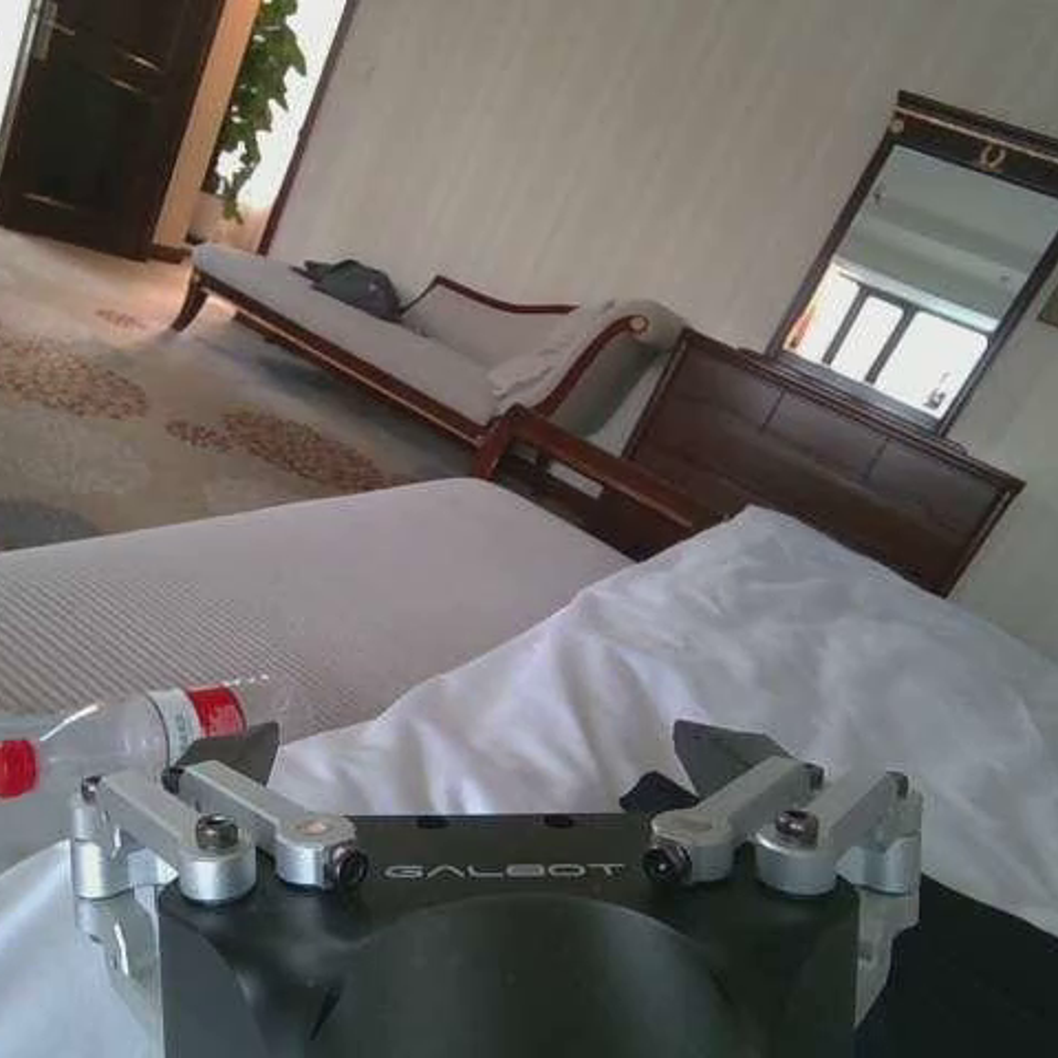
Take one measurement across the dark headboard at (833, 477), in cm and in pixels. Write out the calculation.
Actual size ≈ 110.0 cm
Opposite edges: (655, 395), (979, 545)
Size in the image = √((979 − 655)² + (545 − 395)²) = 357 px
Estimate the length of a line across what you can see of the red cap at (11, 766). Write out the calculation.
Actual size ≈ 3.0 cm
Opposite edges: (11, 741), (11, 796)
Size in the image = 796 − 741 = 55 px
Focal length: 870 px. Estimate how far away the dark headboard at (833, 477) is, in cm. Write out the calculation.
Distance = focal length × actual size ÷ size in the image = 870 × 110.0 ÷ 357 = 268.1 cm
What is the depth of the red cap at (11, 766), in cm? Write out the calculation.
Distance = focal length × actual size ÷ size in the image = 870 × 3.0 ÷ 55 = 47.5 cm
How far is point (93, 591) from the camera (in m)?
0.735
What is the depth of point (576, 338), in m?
2.940
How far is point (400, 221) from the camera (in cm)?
380.8
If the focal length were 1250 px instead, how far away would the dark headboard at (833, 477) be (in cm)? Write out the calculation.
Distance = focal length × actual size ÷ size in the image = 1250 × 110.0 ÷ 357 = 385.2 cm
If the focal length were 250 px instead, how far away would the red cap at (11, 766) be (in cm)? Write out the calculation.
Distance = focal length × actual size ÷ size in the image = 250 × 3.0 ÷ 55 = 13.6 cm
